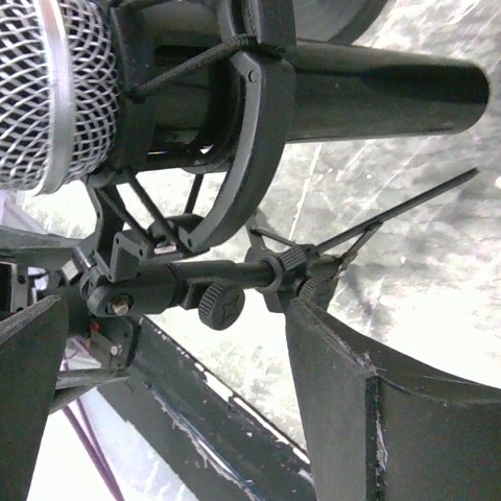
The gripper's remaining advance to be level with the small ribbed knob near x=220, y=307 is 2.4 cm.
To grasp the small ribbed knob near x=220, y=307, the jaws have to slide right.
